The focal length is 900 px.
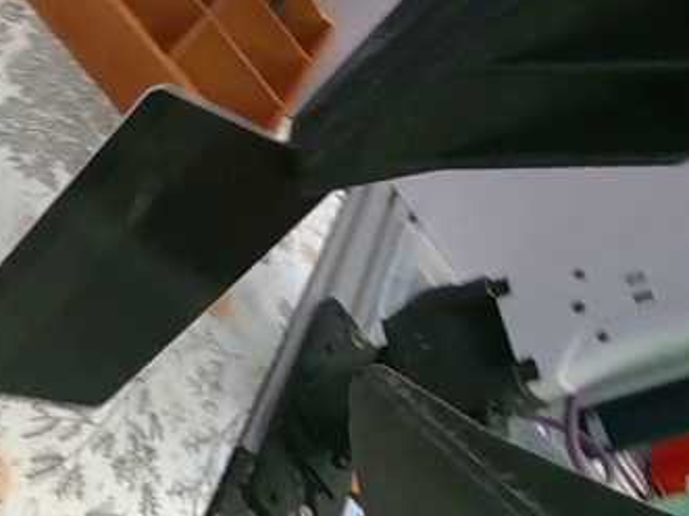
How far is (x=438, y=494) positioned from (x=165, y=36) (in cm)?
53.7

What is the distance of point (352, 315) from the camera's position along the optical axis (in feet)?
2.278

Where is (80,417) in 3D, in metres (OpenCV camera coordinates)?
(-0.131, 0.080, 0.430)

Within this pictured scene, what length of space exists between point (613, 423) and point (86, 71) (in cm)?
61.0

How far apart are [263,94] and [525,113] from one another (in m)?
0.469

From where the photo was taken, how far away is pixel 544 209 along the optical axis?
2.750 ft

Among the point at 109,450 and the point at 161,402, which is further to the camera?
the point at 161,402

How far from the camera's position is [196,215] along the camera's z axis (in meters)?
0.167

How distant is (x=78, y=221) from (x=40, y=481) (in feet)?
0.919

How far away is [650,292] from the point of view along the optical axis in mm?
482

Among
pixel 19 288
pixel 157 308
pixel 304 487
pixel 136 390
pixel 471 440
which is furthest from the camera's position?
pixel 304 487

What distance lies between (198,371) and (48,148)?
0.157m

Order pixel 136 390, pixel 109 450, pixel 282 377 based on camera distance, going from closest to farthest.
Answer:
pixel 109 450 → pixel 136 390 → pixel 282 377

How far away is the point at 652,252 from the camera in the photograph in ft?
1.592

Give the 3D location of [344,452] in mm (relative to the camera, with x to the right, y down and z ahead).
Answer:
(-3, 123, 577)

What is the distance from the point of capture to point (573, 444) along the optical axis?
883mm

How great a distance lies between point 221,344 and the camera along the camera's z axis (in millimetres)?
551

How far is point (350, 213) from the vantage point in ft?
2.516

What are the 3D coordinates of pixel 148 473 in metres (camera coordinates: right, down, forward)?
(-0.101, 0.112, 0.454)

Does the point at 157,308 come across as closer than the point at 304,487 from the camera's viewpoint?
Yes

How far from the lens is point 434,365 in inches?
20.09

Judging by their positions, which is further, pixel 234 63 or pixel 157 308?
pixel 234 63

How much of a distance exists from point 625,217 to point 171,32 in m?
0.432
